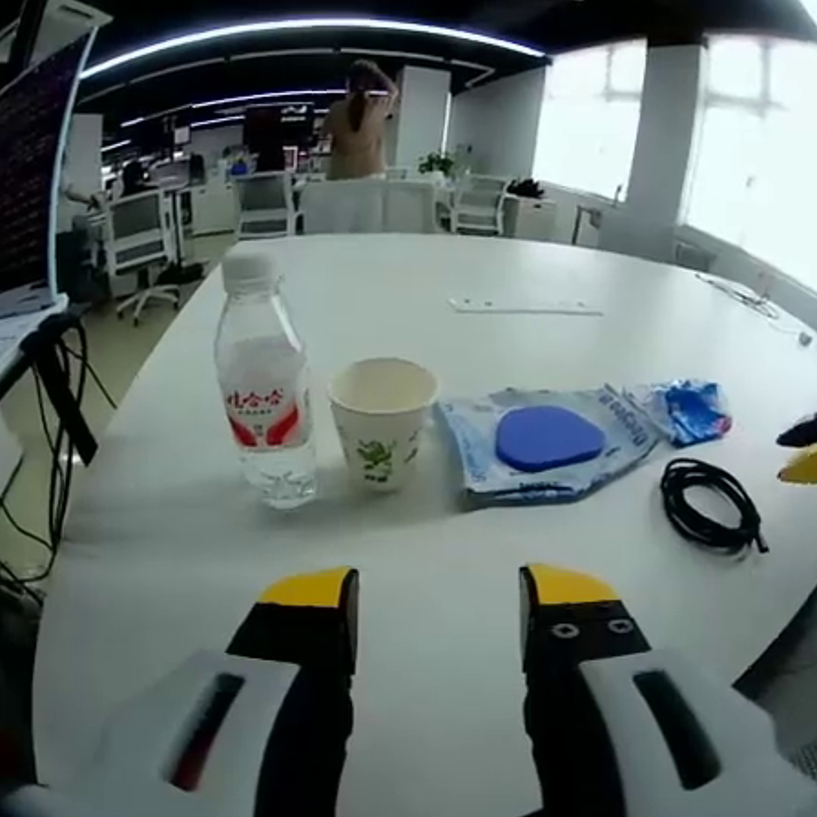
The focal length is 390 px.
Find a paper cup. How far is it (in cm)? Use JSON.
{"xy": [382, 420], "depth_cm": 23.3}
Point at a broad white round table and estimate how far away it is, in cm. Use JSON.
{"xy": [447, 569], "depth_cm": 23.2}
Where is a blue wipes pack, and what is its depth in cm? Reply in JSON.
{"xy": [682, 407], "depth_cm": 39.0}
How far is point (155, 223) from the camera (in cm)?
186.1
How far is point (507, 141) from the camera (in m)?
4.319
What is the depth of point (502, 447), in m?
0.316
